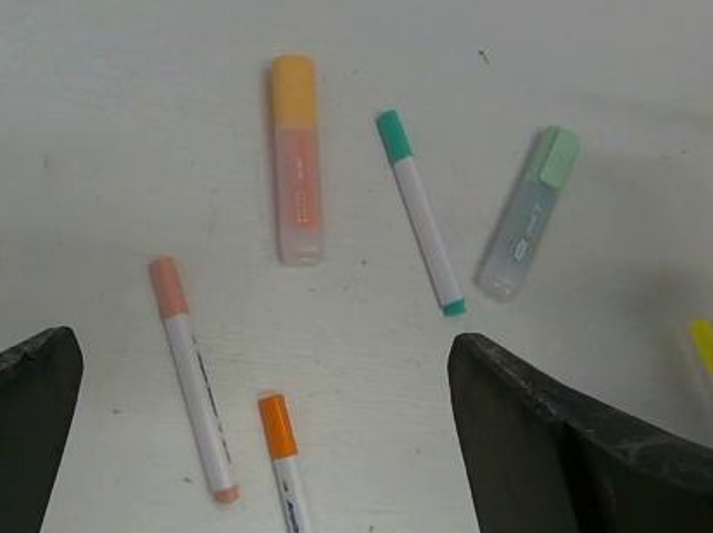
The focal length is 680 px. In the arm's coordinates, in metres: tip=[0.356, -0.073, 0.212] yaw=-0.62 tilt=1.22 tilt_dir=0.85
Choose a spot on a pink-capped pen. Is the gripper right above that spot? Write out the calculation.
Pink-capped pen: pixel (192, 376)
Where the gripper would land: (173, 426)
Error right in the picture ≈ 0.007 m
Error up in the picture ≈ 0.023 m
Picture right, in the arm's axes = (cos(yaw), sin(yaw)) = (cos(-0.62), sin(-0.62)) = (0.814, -0.581)
Picture up, in the arm's axes = (-sin(yaw), cos(yaw)) = (0.581, 0.814)
Move = error right × picture right + error up × picture up = 0.007 × (0.814, -0.581) + 0.023 × (0.581, 0.814) = (0.019, 0.015) m
Goal = tip + move = (0.356, -0.073) + (0.019, 0.015) = (0.375, -0.058) m
Distance to move = √(0.019² + 0.015²) = 0.024 m
Lined up (within 0.02 m)? 0.024 ≥ 0.02, so no
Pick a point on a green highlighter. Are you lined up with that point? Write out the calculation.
Green highlighter: pixel (529, 214)
Where the gripper would land: (173, 426)
Error right in the picture ≈ 0.194 m
Error up in the picture ≈ 0.122 m
Picture right, in the arm's axes = (cos(yaw), sin(yaw)) = (cos(-0.62), sin(-0.62)) = (0.814, -0.581)
Picture up, in the arm's axes = (-sin(yaw), cos(yaw)) = (0.581, 0.814)
Move = error right × picture right + error up × picture up = 0.194 × (0.814, -0.581) + 0.122 × (0.581, 0.814) = (0.229, -0.013) m
Goal = tip + move = (0.356, -0.073) + (0.229, -0.013) = (0.585, -0.086) m
Distance to move = √(0.229² + (-0.013)²) = 0.229 m
Lined up (within 0.02 m)? 0.229 ≥ 0.02, so no
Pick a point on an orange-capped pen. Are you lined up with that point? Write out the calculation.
Orange-capped pen: pixel (299, 523)
Where the gripper would land: (173, 426)
Error right in the picture ≈ 0.061 m
Error up in the picture ≈ -0.044 m
Picture right, in the arm's axes = (cos(yaw), sin(yaw)) = (cos(-0.62), sin(-0.62)) = (0.814, -0.581)
Picture up, in the arm's axes = (-sin(yaw), cos(yaw)) = (0.581, 0.814)
Move = error right × picture right + error up × picture up = 0.061 × (0.814, -0.581) + (-0.044) × (0.581, 0.814) = (0.024, -0.071) m
Goal = tip + move = (0.356, -0.073) + (0.024, -0.071) = (0.380, -0.144) m
Distance to move = √(0.024² + (-0.071)²) = 0.075 m
Lined up (within 0.02 m)? 0.075 ≥ 0.02, so no
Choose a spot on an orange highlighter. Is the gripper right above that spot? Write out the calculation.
Orange highlighter: pixel (294, 161)
Where the gripper would land: (173, 426)
Error right in the picture ≈ 0.054 m
Error up in the picture ≈ 0.139 m
Picture right, in the arm's axes = (cos(yaw), sin(yaw)) = (cos(-0.62), sin(-0.62)) = (0.814, -0.581)
Picture up, in the arm's axes = (-sin(yaw), cos(yaw)) = (0.581, 0.814)
Move = error right × picture right + error up × picture up = 0.054 × (0.814, -0.581) + 0.139 × (0.581, 0.814) = (0.125, 0.082) m
Goal = tip + move = (0.356, -0.073) + (0.125, 0.082) = (0.481, 0.009) m
Distance to move = √(0.125² + 0.082²) = 0.149 m
Lined up (within 0.02 m)? 0.149 ≥ 0.02, so no
